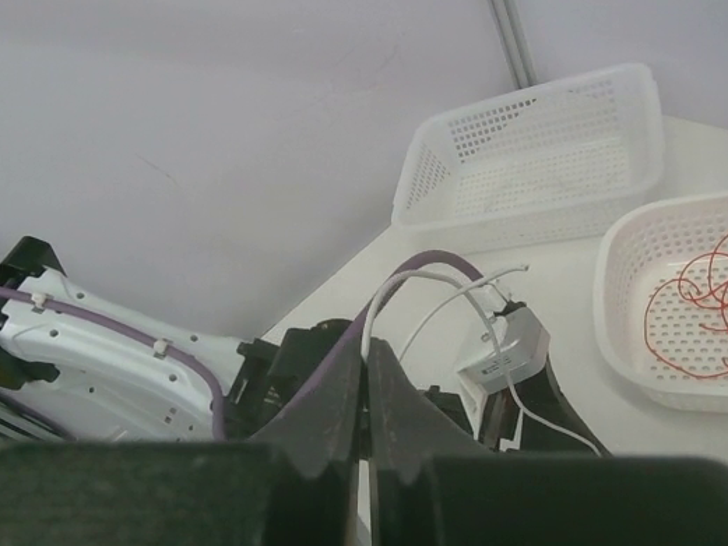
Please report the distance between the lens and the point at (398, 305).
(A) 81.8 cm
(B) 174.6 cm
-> (A)
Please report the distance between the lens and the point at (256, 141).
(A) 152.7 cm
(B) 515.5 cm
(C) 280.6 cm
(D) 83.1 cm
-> (D)
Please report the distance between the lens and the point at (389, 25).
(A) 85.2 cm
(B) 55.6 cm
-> (A)
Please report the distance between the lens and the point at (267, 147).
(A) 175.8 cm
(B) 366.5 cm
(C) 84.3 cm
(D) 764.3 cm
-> (C)
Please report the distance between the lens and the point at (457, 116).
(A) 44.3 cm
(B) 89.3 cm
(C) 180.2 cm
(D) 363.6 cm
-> (B)
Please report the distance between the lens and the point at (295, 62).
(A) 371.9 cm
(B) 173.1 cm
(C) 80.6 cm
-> (C)
